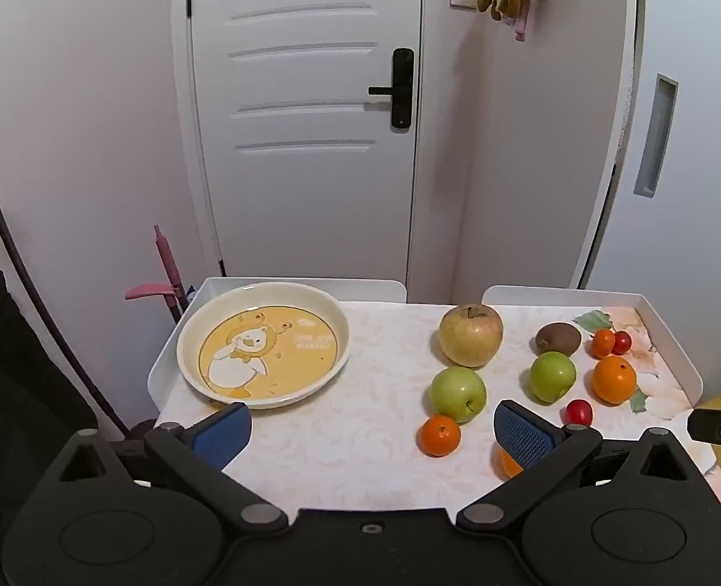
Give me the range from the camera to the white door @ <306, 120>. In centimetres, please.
Its depth is about 118.5 cm.
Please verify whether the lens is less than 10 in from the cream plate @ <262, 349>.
no
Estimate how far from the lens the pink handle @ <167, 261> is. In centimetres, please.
I'd estimate 59.1 cm.
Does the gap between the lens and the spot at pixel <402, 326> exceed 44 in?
no
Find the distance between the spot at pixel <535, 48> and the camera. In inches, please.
The depth is 24.0 in.
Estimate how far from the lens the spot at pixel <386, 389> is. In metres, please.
I'd estimate 0.391 m.
